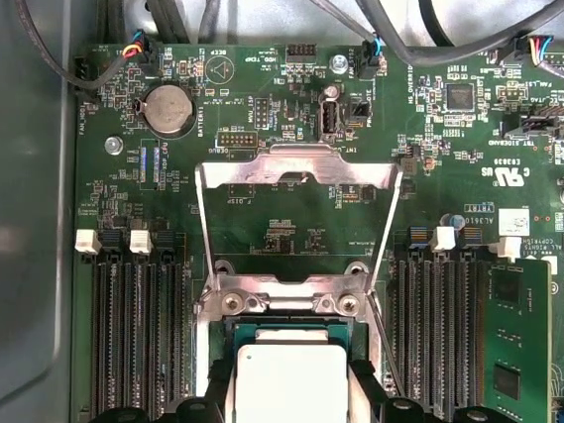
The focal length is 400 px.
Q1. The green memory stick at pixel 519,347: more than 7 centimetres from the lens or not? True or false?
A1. true

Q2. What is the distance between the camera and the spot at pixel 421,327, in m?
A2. 0.161 metres

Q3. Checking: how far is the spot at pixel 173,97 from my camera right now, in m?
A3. 0.160 metres

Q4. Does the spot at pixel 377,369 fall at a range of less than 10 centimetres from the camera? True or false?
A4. false

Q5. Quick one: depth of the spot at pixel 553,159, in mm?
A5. 170 millimetres

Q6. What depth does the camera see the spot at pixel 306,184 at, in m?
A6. 0.166 metres

